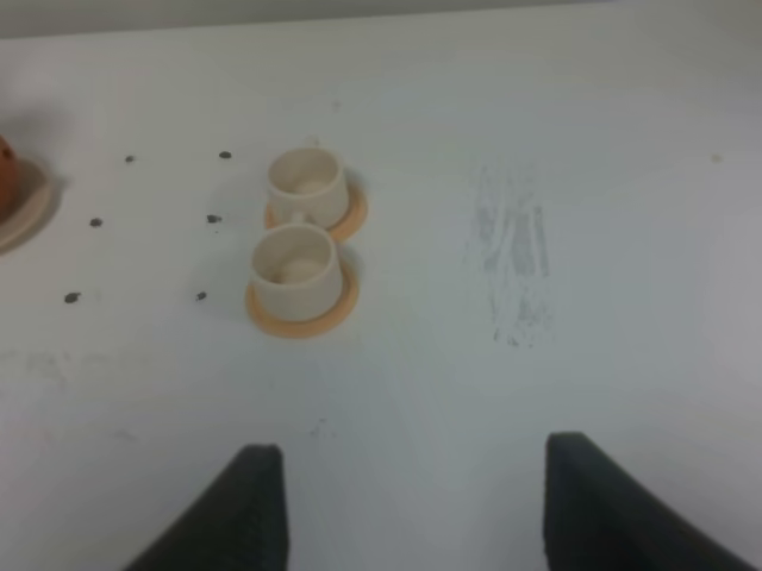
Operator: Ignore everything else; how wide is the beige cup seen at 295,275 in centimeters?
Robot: ~5.4 cm
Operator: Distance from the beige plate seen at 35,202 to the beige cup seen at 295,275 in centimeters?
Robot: ~21.7 cm
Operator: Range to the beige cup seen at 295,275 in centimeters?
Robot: ~46.9 cm
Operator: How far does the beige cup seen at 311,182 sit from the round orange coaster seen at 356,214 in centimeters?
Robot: ~4.0 cm
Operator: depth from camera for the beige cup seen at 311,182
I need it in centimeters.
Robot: ~51.4 cm
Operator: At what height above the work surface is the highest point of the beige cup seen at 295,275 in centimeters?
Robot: ~4.6 cm
